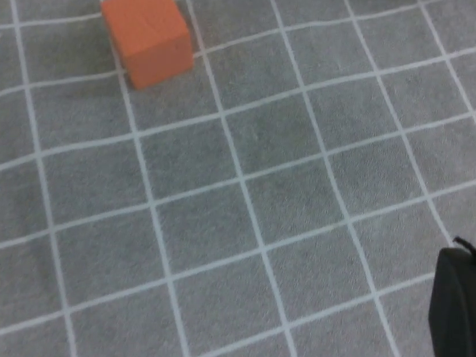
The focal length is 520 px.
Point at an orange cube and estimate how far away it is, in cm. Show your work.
Pixel: (146, 33)
Opposite edges: (115, 47), (185, 21)
Size in the image = √((185 − 115)² + (47 − 21)²) = 75 px
Physical size ≈ 3.8 cm
Distance = focal length × physical size / size in the image = 520 × 3.8 / 75 = 26.3 cm
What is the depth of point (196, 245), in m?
0.263
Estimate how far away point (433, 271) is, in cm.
27.5
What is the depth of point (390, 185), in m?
0.289
